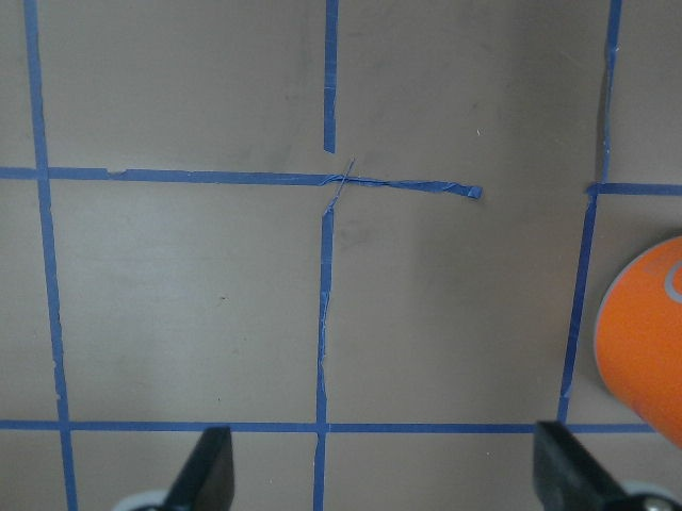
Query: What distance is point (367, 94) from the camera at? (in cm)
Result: It's roughly 41.7 centimeters from the lens.
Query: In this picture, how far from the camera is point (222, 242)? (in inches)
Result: The camera is 17.2 inches from point (222, 242).
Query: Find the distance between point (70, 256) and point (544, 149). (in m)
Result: That's roughly 0.425 meters.
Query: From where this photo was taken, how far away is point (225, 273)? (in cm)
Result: That's 44.2 centimeters.
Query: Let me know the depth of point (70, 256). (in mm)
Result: 434 millimeters.
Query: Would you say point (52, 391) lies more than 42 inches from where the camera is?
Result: No
